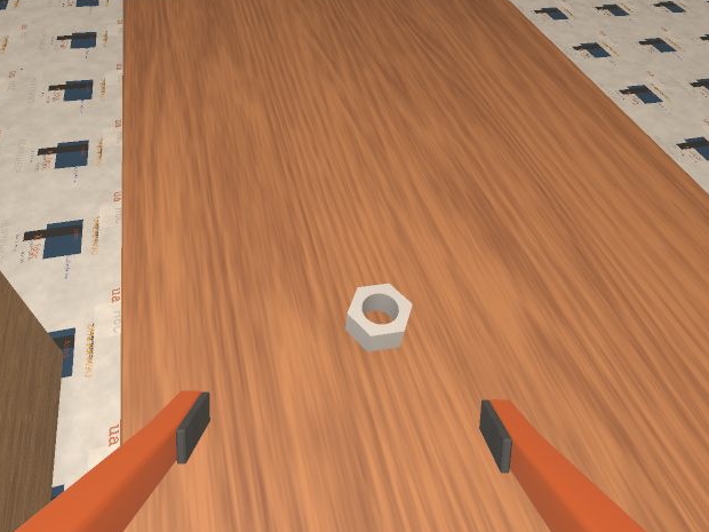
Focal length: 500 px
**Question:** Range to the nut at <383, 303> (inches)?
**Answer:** About 13.4 inches from the camera.

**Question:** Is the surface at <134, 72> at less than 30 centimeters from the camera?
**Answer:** no

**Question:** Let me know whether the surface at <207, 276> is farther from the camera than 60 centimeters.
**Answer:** no

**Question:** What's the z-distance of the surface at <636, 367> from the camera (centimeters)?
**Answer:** Approximately 33.6 centimeters.

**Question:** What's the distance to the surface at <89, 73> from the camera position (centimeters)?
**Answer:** It's roughly 190.9 centimeters from the lens.

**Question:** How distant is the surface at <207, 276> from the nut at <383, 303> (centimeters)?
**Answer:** It's about 12.8 centimeters.

